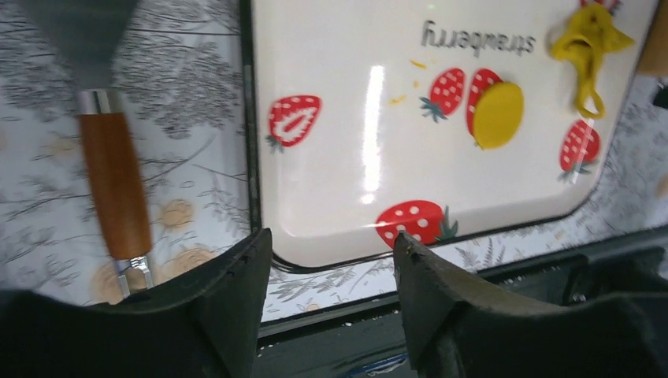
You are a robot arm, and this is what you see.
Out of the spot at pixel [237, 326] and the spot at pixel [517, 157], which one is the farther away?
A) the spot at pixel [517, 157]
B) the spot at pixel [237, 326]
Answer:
A) the spot at pixel [517, 157]
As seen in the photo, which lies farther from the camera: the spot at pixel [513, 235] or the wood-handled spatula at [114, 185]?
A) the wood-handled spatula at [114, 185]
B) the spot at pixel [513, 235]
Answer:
B) the spot at pixel [513, 235]
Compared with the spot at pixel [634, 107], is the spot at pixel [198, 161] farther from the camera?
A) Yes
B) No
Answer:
B) No
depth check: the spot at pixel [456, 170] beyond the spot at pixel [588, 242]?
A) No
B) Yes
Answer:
A) No
